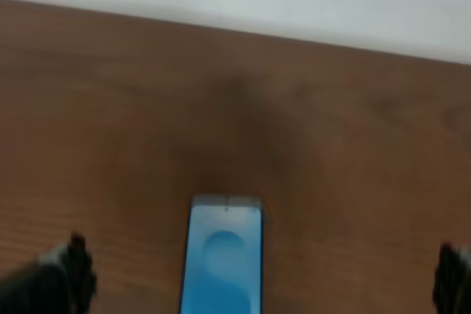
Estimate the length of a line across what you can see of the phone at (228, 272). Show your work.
True size ≈ 7.2 cm
Edge pixels: (184, 272), (260, 273)
Size in the image = √((260 - 184)² + (273 - 272)²) = 76 px
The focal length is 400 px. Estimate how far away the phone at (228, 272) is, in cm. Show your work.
Depth = focal length × true size / size in the image = 400 × 7.2 / 76 = 37.9 cm
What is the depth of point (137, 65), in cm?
50.0
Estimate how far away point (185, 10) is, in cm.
53.8
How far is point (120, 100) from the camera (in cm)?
47.1
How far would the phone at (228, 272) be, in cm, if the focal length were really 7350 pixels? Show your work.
Depth = focal length × true size / size in the image = 7350 × 7.2 / 76 = 696.3 cm
